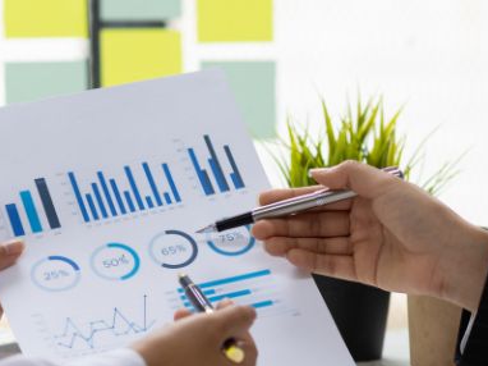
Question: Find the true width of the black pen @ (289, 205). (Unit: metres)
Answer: 0.01

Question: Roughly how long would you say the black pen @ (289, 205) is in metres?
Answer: 0.15

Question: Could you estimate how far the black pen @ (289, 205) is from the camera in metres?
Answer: 1.31

